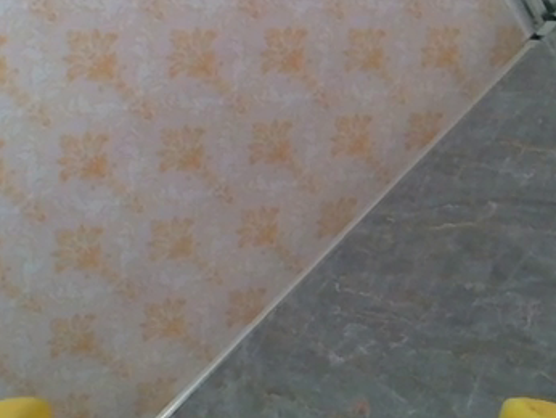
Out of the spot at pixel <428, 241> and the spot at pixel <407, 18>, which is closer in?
The spot at pixel <428, 241>.

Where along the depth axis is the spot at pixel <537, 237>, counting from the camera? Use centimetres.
Roughly 47cm.

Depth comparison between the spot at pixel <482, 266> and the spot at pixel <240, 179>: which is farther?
The spot at pixel <240, 179>.

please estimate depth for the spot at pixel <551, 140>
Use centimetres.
Roughly 53cm.

